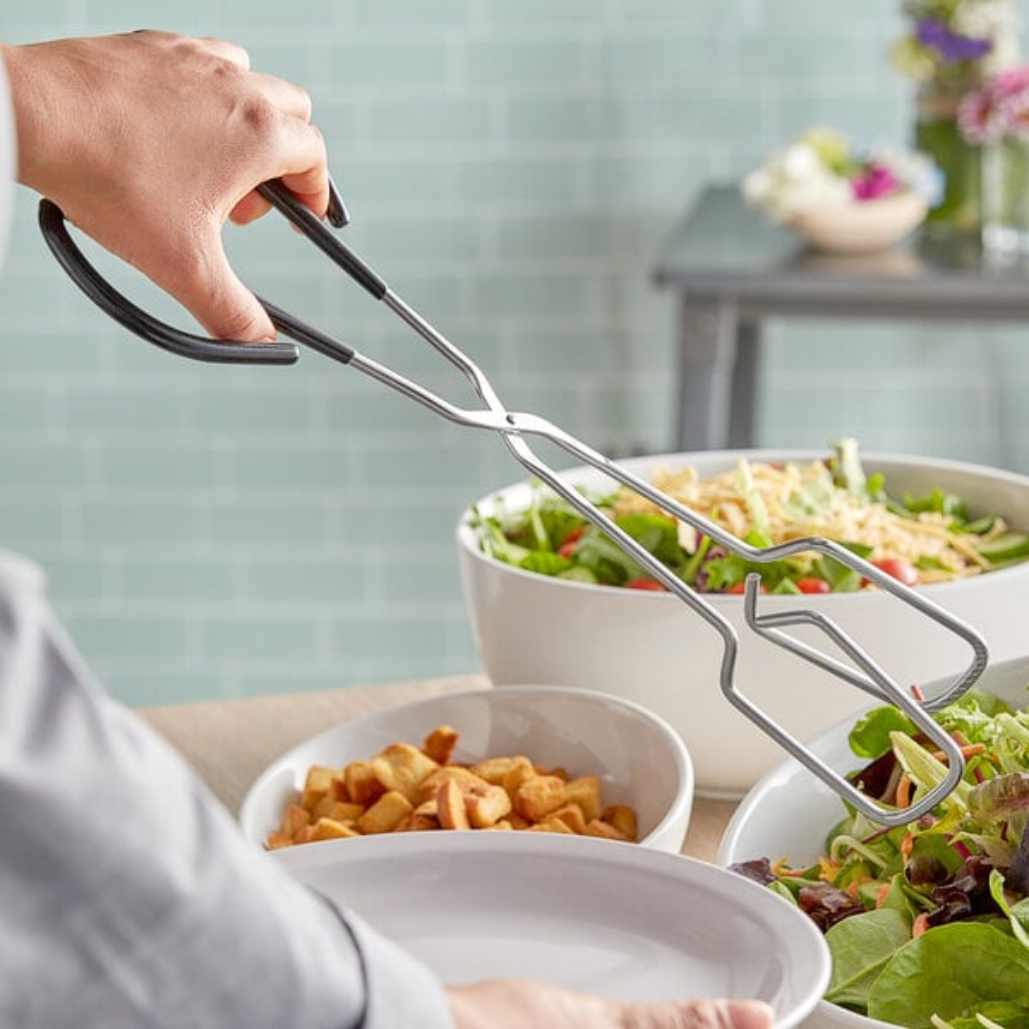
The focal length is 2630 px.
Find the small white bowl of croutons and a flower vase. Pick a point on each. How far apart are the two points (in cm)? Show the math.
Small white bowl of croutons: at (481, 772), depth: about 102.2 cm
Flower vase: at (949, 162), depth: about 213.1 cm
Gap across the image: about 53.1 cm
Depth gap = 213.1 - 102.2 = 110.9 cm
Straight-line distance = sqrt(gap across the image^2 + depth gap^2) = sqrt(53.1^2 + 110.9^2) = 123.0 cm
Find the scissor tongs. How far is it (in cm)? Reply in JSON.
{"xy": [568, 491], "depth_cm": 86.2}
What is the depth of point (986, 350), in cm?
245.6
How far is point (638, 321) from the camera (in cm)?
245.2
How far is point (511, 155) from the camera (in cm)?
242.8
